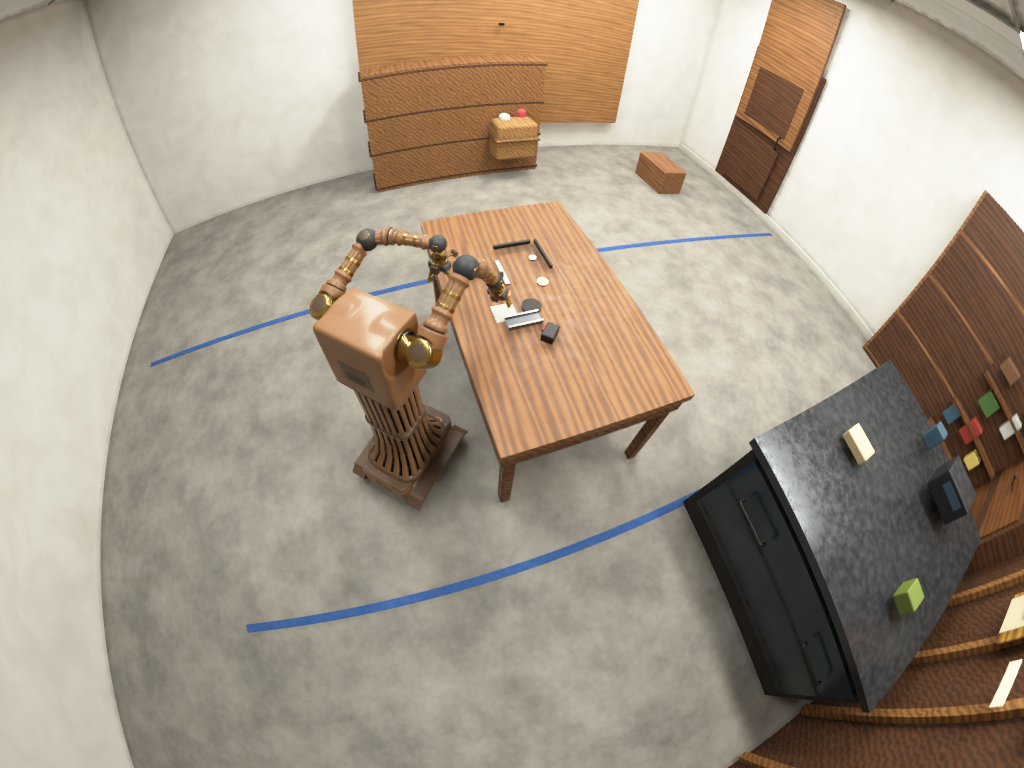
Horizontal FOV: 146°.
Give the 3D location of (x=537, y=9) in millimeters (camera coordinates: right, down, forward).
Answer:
(274, -4022, 2976)

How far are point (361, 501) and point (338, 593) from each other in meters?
0.555

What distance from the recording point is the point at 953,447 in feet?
6.765

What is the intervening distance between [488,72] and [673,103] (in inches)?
121.72

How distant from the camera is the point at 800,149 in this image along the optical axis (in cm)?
327.5

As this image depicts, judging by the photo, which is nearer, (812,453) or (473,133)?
(812,453)

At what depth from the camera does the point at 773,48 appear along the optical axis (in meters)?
2.798

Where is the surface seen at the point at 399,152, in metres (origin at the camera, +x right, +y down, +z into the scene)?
(-1.167, -2.401, 3.577)

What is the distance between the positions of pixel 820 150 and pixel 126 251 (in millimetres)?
7530

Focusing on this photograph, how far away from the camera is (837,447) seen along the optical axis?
58.74 inches

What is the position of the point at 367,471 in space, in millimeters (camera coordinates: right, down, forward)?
(-778, 471, 2032)

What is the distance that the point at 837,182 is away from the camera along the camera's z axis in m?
2.993

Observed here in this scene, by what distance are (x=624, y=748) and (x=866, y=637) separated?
1321mm

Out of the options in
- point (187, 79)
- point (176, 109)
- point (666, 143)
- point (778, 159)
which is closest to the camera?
point (187, 79)

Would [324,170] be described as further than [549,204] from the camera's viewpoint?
Yes

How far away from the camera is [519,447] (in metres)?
1.542

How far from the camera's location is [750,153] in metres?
3.919

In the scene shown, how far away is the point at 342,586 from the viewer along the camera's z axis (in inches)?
73.19

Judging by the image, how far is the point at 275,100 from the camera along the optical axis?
299.5cm

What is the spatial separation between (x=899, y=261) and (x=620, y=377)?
3.755 meters

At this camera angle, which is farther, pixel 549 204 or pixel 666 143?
pixel 666 143

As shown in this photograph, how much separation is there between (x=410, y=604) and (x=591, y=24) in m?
5.649

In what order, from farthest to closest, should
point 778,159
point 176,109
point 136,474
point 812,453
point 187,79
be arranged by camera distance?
point 778,159, point 176,109, point 187,79, point 136,474, point 812,453
